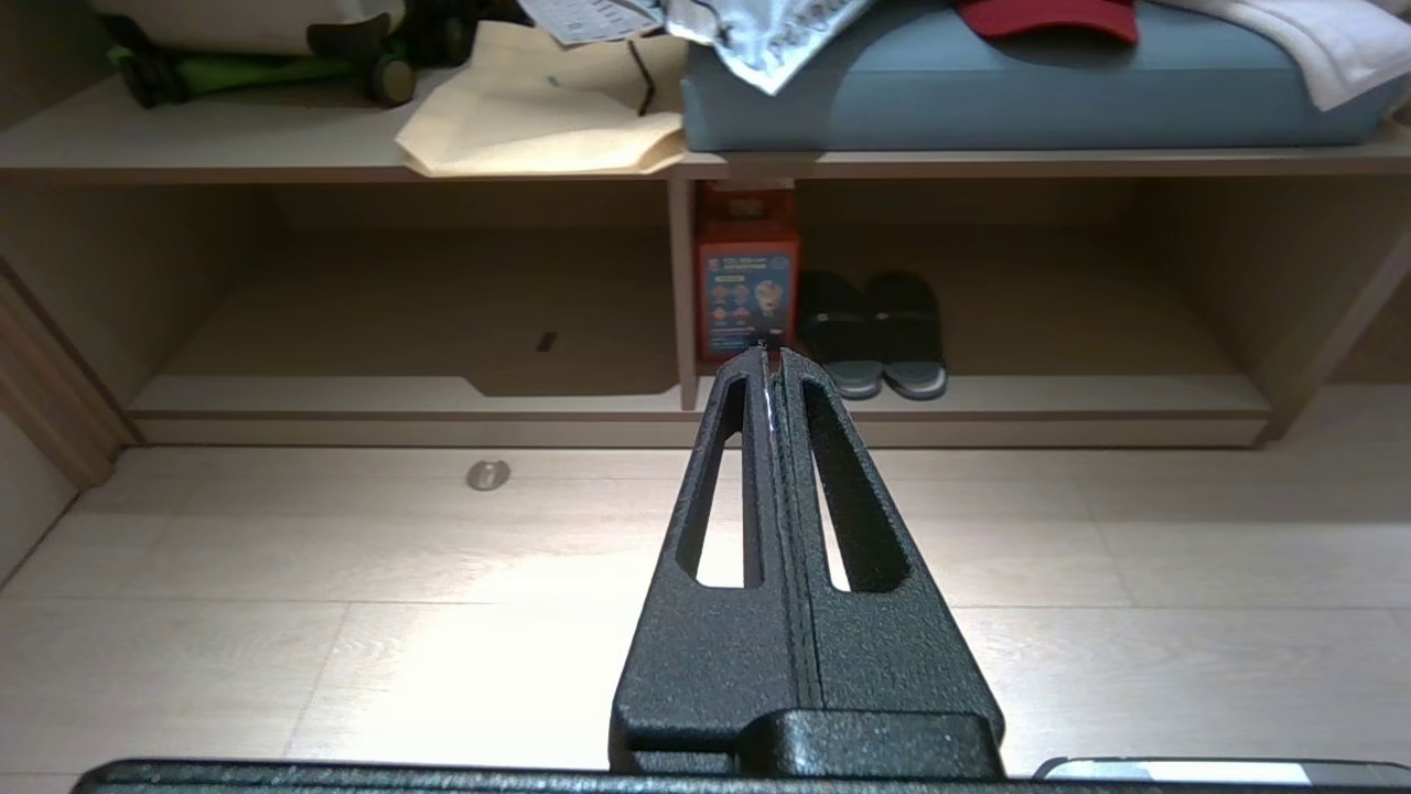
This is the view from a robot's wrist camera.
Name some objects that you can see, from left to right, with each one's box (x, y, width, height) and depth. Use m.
1. green wheeled toy: [90, 0, 404, 108], 0.852 m
2. round metal door stop: [467, 460, 44, 32], 0.998 m
3. blue storage box: [683, 0, 718, 151], 0.704 m
4. red cardboard box: [696, 183, 103, 178], 0.931 m
5. black slide sandal: [799, 270, 84, 129], 1.046 m
6. black slide sandal: [866, 272, 82, 128], 1.085 m

